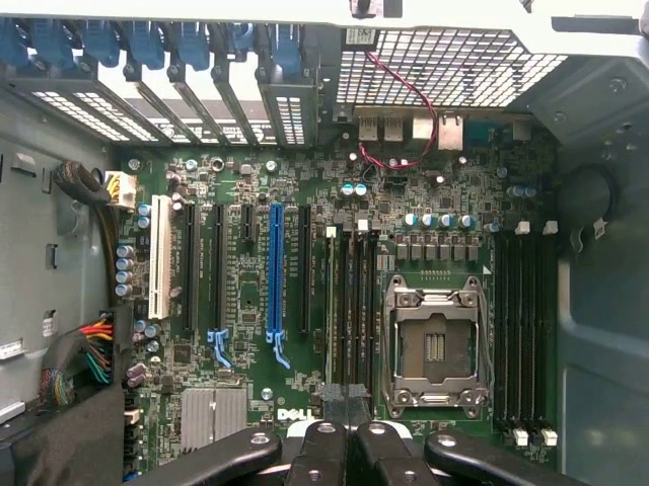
Q: Would you say the socket at pixel [435, 345] sits under 60 centimetres away from the camera? Answer in JSON.
A: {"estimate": true}
Q: i need the depth for the spot at [275, 128]
[cm] A rough figure will do. Answer in JSON.
A: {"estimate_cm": 25}
Q: From the camera, how far is the spot at [175, 419] (cm)? A rough figure will do. Answer in JSON.
A: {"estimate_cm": 29}
Q: Is the spot at [611, 87] at less than 10 centimetres from the camera? Answer in JSON.
A: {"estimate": false}
Q: Looking at this photo, would you say the spot at [110, 97] is nearer to the camera than the spot at [133, 117]? Answer in JSON.
A: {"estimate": true}
Q: how far away is the spot at [275, 128] from the socket at pixel [435, 345]
[cm] A rough figure will do. Answer in JSON.
A: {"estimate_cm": 19}
